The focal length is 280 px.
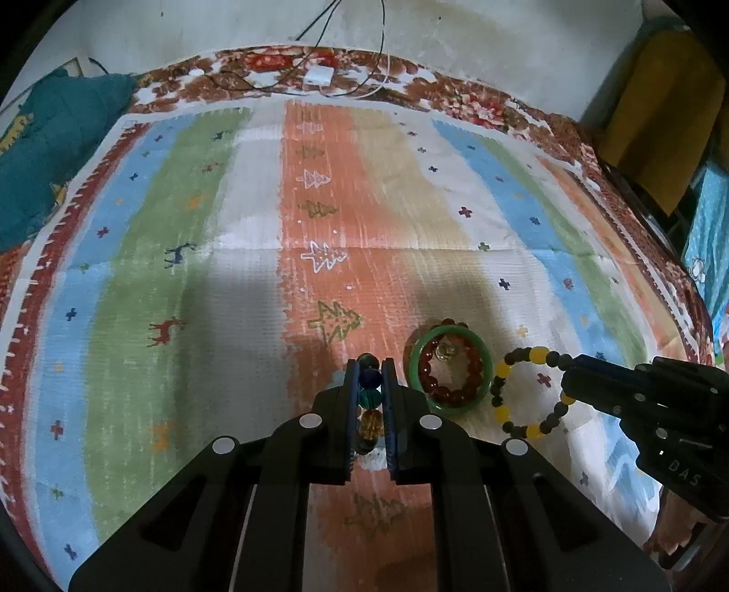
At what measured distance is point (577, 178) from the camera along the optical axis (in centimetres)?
67.4

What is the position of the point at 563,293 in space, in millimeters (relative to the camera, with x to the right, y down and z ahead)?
(261, -11, 311)

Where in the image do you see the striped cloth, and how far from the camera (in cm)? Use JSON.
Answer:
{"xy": [228, 273], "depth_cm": 22.1}

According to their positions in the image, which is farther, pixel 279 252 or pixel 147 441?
pixel 279 252

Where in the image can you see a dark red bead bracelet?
(449,386)

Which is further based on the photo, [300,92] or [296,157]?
[300,92]

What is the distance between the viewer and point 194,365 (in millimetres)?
172

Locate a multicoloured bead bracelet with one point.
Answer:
[370, 395]

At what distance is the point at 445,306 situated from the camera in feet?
0.839

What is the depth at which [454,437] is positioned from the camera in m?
0.070

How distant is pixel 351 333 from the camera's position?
0.218 metres

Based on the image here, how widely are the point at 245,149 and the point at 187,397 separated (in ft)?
1.099

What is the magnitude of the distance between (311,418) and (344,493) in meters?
0.115

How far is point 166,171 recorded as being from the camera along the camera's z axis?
0.911 ft

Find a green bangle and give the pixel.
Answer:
(450, 362)

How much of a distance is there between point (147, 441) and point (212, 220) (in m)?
0.216

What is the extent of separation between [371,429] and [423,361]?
109 millimetres

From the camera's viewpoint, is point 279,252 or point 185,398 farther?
point 279,252

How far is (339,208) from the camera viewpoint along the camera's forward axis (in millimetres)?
296

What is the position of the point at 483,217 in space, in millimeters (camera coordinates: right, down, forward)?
(156, -114, 350)

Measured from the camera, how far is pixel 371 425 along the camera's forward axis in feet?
0.371
